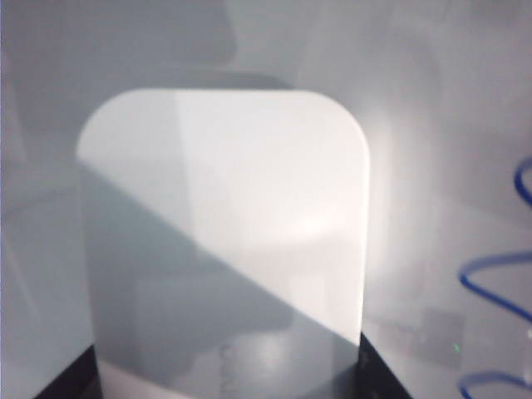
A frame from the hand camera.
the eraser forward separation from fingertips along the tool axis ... 7 millimeters.
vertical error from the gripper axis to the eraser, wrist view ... Up: 29 millimeters.
